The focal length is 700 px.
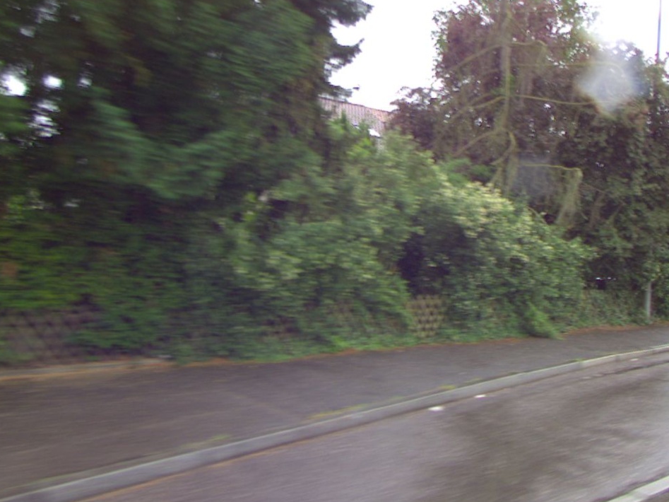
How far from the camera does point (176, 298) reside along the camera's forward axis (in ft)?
26.0

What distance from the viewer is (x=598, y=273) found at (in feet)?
57.5

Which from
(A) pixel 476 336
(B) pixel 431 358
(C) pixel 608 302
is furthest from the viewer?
(C) pixel 608 302

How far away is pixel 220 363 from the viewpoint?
7.86 meters

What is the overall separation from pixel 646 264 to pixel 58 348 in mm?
11981

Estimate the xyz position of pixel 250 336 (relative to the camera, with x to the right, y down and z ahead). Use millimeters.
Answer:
(-1030, 1016, 8563)

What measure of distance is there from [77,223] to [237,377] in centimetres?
232

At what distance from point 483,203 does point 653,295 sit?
7403 mm

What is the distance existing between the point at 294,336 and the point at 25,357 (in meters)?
3.33

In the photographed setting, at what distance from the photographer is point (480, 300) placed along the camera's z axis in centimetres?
1125

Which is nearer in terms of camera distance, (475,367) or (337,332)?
(475,367)

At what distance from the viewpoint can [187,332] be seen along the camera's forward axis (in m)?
8.12

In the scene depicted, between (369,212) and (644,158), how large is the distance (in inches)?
279

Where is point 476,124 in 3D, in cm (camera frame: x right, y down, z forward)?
(317, -272, 1576)

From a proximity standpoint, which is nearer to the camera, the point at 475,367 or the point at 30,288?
the point at 30,288

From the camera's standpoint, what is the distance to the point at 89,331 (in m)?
7.23

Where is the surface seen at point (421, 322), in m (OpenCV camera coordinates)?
(1.33, 1.04, 10.66)

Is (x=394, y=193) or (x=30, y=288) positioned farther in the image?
(x=394, y=193)

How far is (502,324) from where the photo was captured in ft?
39.0

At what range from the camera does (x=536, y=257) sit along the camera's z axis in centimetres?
1202

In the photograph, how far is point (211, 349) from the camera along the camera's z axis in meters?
8.26

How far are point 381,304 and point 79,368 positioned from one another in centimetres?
434

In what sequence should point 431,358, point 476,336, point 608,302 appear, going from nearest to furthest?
point 431,358 → point 476,336 → point 608,302
